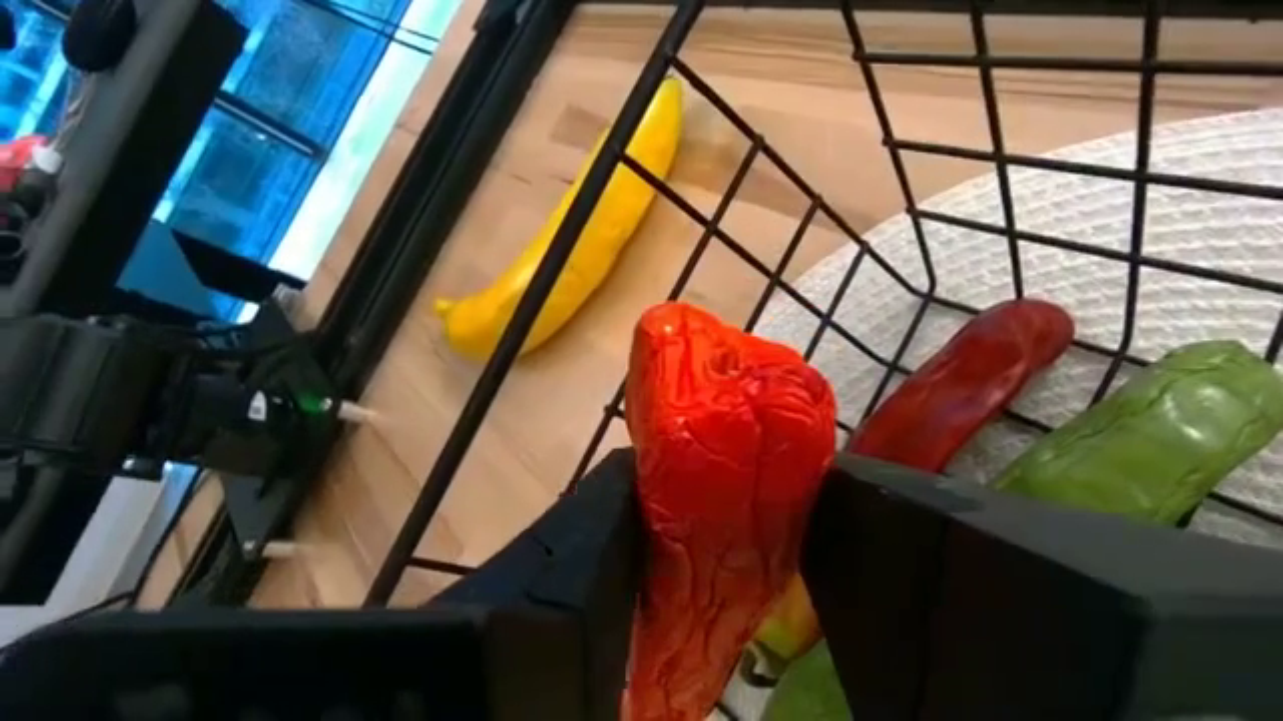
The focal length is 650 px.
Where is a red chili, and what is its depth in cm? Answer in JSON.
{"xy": [728, 411], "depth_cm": 8.3}
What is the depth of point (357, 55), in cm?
307.3
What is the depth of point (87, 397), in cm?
34.3
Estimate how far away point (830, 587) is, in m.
0.09
